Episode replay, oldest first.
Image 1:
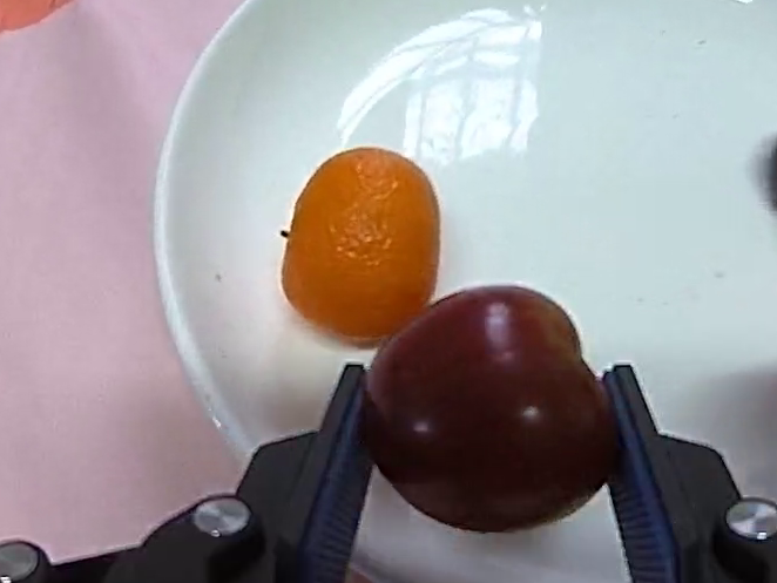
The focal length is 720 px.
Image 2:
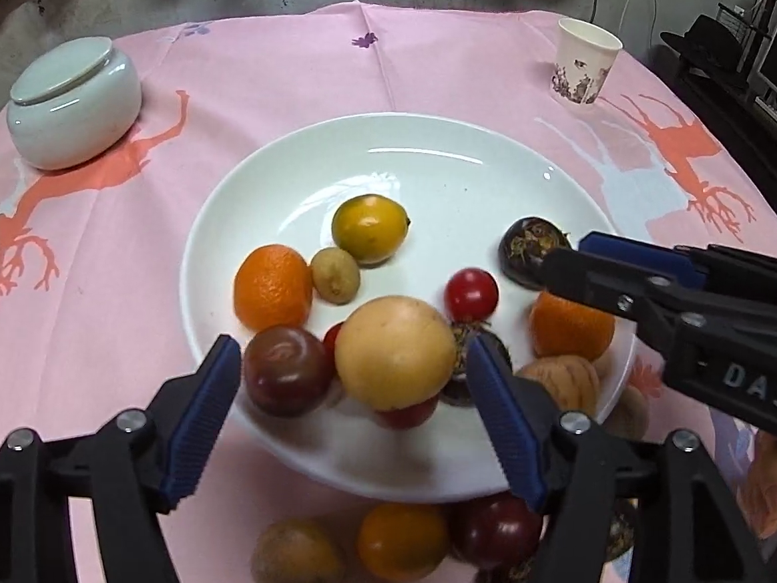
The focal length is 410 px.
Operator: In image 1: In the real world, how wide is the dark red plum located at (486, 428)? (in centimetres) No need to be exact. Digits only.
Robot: 4
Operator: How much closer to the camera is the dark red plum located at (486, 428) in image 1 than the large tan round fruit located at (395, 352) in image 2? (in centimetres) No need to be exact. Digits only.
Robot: 4
